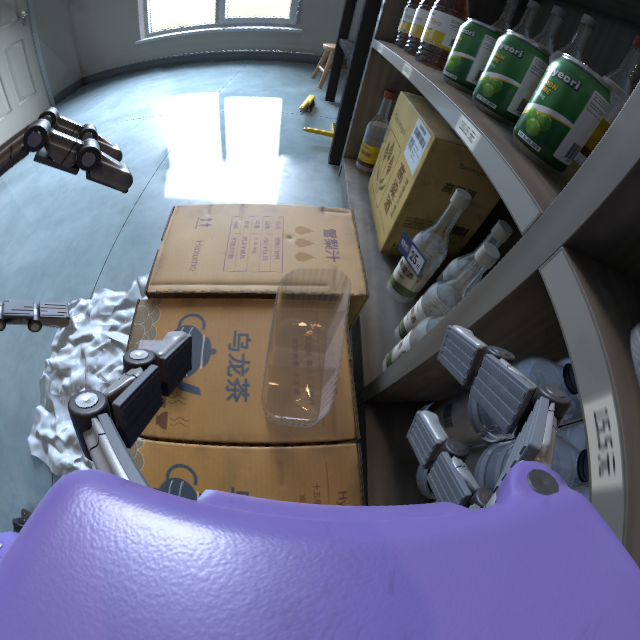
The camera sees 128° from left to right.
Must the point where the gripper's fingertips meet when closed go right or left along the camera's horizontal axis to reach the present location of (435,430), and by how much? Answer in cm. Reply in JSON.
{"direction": "right", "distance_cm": 6.5}

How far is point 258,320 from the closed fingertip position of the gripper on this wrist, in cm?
26.6

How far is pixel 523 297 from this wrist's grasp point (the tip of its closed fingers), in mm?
164

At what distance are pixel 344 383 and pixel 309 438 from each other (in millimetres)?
87

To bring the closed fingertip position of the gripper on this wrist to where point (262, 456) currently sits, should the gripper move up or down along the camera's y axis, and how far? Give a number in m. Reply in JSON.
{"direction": "down", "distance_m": 0.138}

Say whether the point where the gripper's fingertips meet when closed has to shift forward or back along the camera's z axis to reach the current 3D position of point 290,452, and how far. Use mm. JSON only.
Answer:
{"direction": "forward", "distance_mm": 177}

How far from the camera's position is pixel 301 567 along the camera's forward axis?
20 millimetres

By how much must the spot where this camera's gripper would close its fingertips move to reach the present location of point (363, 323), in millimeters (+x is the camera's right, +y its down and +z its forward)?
(90, -20, 420)

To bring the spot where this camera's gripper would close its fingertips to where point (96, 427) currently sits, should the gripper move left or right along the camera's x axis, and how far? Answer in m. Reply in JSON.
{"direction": "left", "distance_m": 0.061}

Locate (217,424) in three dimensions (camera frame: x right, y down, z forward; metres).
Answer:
(-0.127, 0.129, 0.323)

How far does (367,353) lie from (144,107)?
178.8 cm

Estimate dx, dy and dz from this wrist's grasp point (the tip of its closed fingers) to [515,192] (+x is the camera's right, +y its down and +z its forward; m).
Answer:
(0.145, -0.119, 0.014)

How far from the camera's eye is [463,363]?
120 millimetres

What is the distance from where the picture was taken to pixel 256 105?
115.9cm

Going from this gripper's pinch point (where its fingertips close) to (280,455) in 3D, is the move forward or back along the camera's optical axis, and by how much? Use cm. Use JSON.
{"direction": "forward", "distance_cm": 17.4}

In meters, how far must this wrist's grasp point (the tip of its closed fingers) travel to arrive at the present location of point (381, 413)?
0.386

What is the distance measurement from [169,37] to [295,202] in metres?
2.438

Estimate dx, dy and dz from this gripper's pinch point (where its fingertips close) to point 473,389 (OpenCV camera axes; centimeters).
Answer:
(6.9, 0.3, -3.6)

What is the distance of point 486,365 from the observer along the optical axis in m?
0.103

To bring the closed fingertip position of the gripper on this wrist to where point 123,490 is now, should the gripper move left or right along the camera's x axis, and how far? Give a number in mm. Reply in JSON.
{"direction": "left", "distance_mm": 20}
